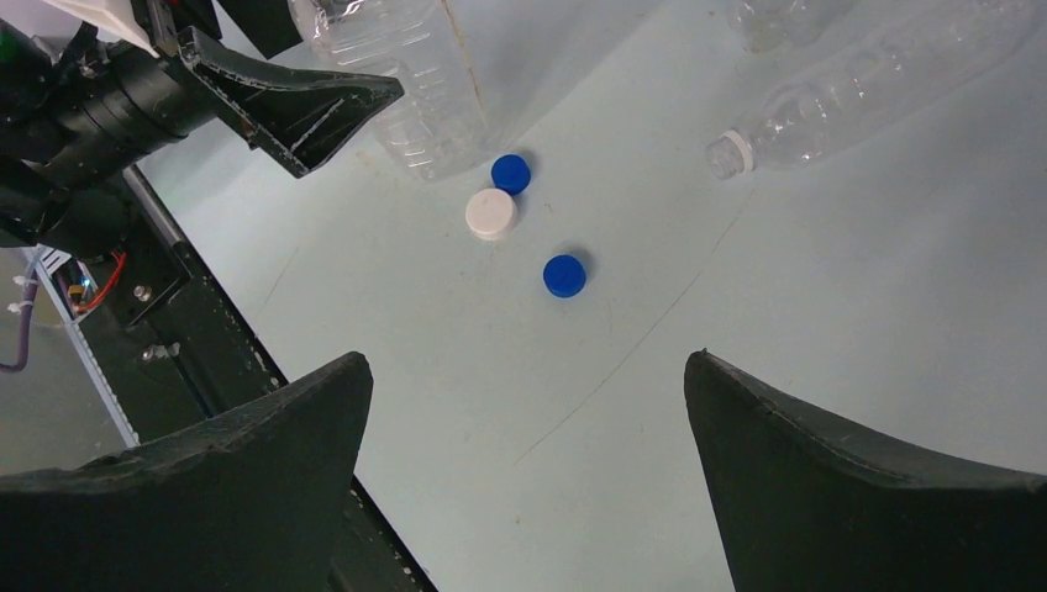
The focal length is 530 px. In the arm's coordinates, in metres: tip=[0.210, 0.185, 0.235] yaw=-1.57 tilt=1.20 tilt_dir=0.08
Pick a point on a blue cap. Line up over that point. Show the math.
Blue cap: at (564, 271)
Going straight down, the gripper lands at: (600, 420)
Error right in the image ≈ -0.020 m
Error up in the image ≈ 0.106 m
Image right, in the arm's axes = (cos(yaw), sin(yaw)) = (cos(-1.57), sin(-1.57)) = (0.001, -1.000)
Image up, in the arm's axes = (-sin(yaw), cos(yaw)) = (1.000, 0.001)
Move = error right × image right + error up × image up = -0.020 × (0.001, -1.000) + 0.106 × (1.000, 0.001) = (0.106, 0.020) m
New position = tip + move = (0.210, 0.185) + (0.106, 0.020) = (0.316, 0.205) m
Length of the move = √(0.106² + 0.020²) = 0.108 m
Lined up before moving (within 0.02 m)? 0.108 ≥ 0.02, so no
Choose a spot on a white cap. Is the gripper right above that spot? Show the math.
White cap: at (492, 212)
Going straight down, the gripper lands at: (600, 420)
Error right in the image ≈ -0.075 m
Error up in the image ≈ 0.158 m
Image right, in the arm's axes = (cos(yaw), sin(yaw)) = (cos(-1.57), sin(-1.57)) = (0.001, -1.000)
Image up, in the arm's axes = (-sin(yaw), cos(yaw)) = (1.000, 0.001)
Move = error right × image right + error up × image up = -0.075 × (0.001, -1.000) + 0.158 × (1.000, 0.001) = (0.158, 0.075) m
New position = tip + move = (0.210, 0.185) + (0.158, 0.075) = (0.368, 0.260) m
Length of the move = √(0.158² + 0.075²) = 0.175 m
Lined up (within 0.02 m)? 0.175 ≥ 0.02, so no
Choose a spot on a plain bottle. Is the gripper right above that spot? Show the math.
Plain bottle: at (914, 61)
Going straight down, the gripper lands at: (600, 420)
Error right in the image ≈ 0.241 m
Error up in the image ≈ 0.250 m
Image right, in the arm's axes = (cos(yaw), sin(yaw)) = (cos(-1.57), sin(-1.57)) = (0.001, -1.000)
Image up, in the arm's axes = (-sin(yaw), cos(yaw)) = (1.000, 0.001)
Move = error right × image right + error up × image up = 0.241 × (0.001, -1.000) + 0.250 × (1.000, 0.001) = (0.250, -0.241) m
New position = tip + move = (0.210, 0.185) + (0.250, -0.241) = (0.460, -0.056) m
Length of the move = √(0.250² + (-0.241)²) = 0.347 m
Lined up (within 0.02 m)? 0.347 ≥ 0.02, so no
